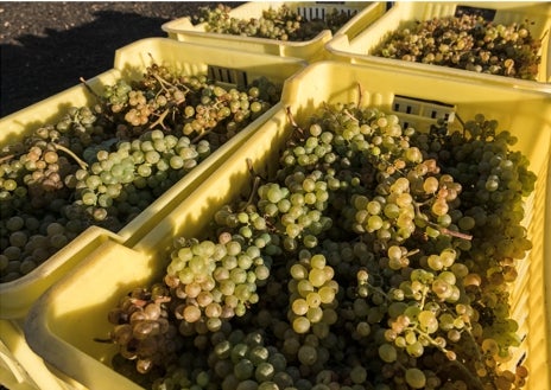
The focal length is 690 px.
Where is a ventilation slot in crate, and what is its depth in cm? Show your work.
Pixel: (422, 112)
Edge pixels: (392, 108), (454, 115)
Span in pixels = sqrt((454 - 392)^2 + (115 - 108)^2) = 62 px
Physical span: about 9.5 cm
Distance from the camera = focal length * physical span / span in pixels = 690 * 9.5 / 62 = 105.7 cm
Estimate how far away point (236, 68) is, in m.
1.155
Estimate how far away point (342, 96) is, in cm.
108.3
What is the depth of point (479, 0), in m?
1.352
